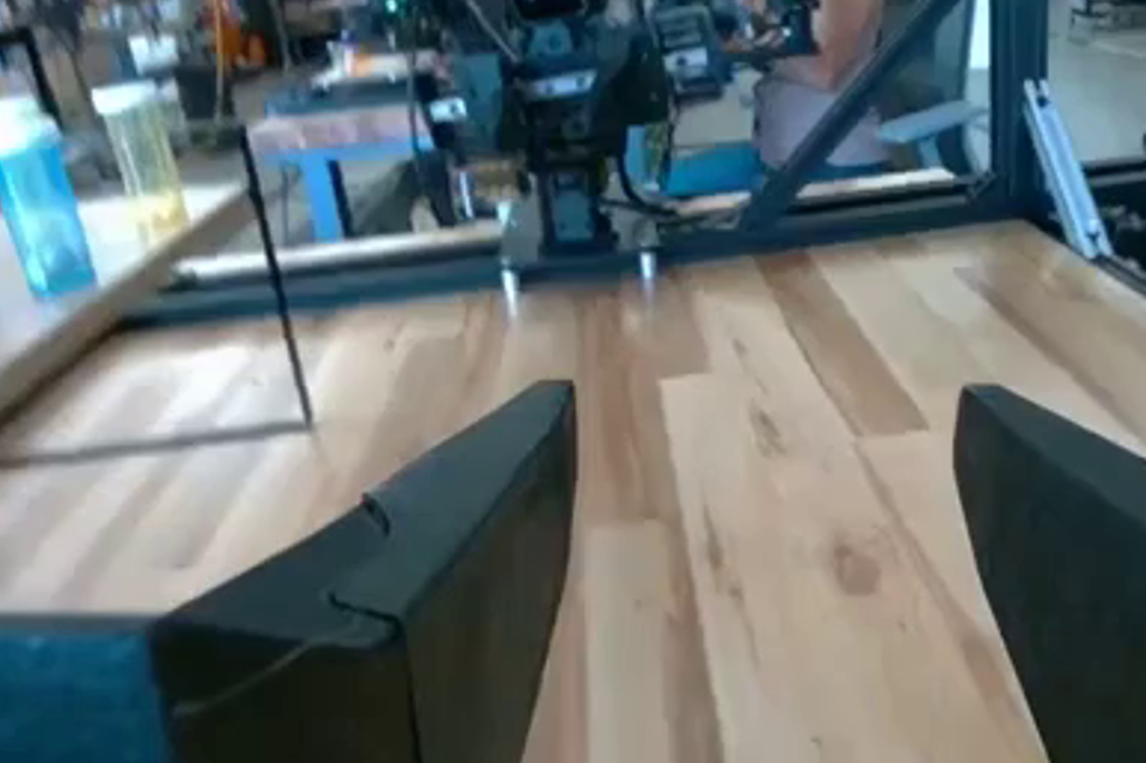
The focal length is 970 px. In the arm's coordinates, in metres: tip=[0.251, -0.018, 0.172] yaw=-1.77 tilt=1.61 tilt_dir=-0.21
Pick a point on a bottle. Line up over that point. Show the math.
Bottle: at (16, 141)
Spot straight below the gripper: below the image
Offset right in the image ≈ -0.257 m
Offset up in the image ≈ 0.243 m
Image right, in the arm's axes = (cos(yaw), sin(yaw)) = (cos(-1.77), sin(-1.77)) = (-0.198, -0.980)
Image up, in the arm's axes = (-sin(yaw), cos(yaw)) = (0.980, -0.198)
Move = offset right × image right + offset up × image up = -0.257 × (-0.198, -0.980) + 0.243 × (0.980, -0.198) = (0.289, 0.204) m
Target = tip + move = (0.251, -0.018) + (0.289, 0.204) = (0.540, 0.186) m
Length of the move = √(0.289² + 0.204²) = 0.354 m
Lined up to begin with (within 0.02 m)? 0.354 ≥ 0.02, so no
